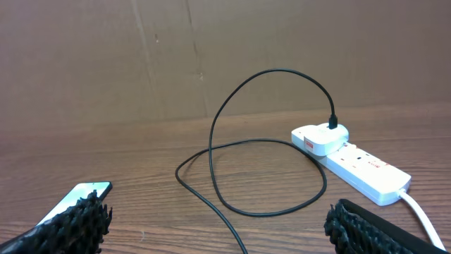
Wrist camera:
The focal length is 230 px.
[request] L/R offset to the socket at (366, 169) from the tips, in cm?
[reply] From here, 20.8 centimetres right.
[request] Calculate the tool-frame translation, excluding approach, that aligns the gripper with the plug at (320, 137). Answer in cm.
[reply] The sideways and vertical offset from the gripper's axis to the plug at (320, 137) is 15.8 centimetres right and 10.2 centimetres down.
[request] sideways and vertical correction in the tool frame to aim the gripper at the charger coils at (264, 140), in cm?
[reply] The gripper should go 8.7 centimetres right and 16.3 centimetres down.
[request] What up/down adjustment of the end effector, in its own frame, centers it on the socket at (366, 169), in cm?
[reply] The gripper's vertical error to the socket at (366, 169), expressed in its own frame, is 12.4 centimetres down.
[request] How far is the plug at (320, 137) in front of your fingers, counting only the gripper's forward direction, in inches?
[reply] Roughly 10.3 inches ahead of the tips.
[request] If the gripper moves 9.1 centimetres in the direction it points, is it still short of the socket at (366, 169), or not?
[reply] Yep.
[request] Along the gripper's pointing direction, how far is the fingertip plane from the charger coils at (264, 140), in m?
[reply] The charger coils at (264, 140): 0.369 metres.
